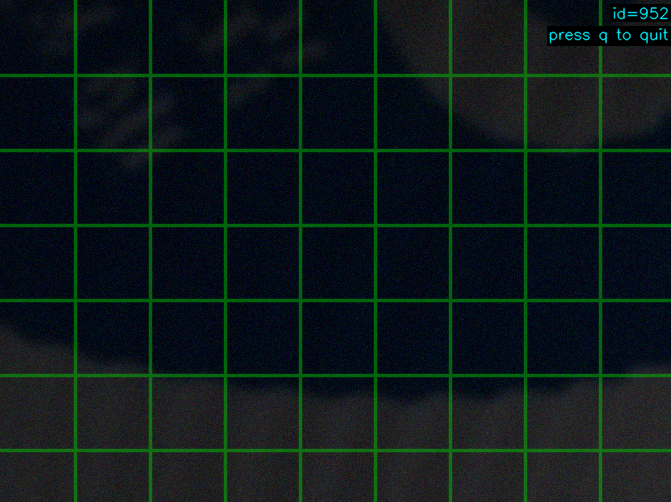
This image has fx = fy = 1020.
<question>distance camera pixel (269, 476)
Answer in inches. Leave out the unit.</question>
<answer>1.8</answer>
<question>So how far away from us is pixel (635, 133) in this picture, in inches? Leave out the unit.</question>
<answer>1.7</answer>
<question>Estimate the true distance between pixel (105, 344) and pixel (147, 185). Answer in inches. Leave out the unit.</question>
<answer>0.3</answer>
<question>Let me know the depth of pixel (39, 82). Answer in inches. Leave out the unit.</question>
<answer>1.7</answer>
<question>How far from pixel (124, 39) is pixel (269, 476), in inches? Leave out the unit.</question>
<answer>0.8</answer>
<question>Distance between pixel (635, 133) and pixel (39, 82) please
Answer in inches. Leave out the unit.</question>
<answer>1.0</answer>
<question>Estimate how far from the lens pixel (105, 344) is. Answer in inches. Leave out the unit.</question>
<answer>1.8</answer>
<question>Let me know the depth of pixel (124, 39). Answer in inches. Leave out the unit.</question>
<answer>1.6</answer>
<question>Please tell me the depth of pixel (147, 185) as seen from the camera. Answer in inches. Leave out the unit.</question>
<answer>1.7</answer>
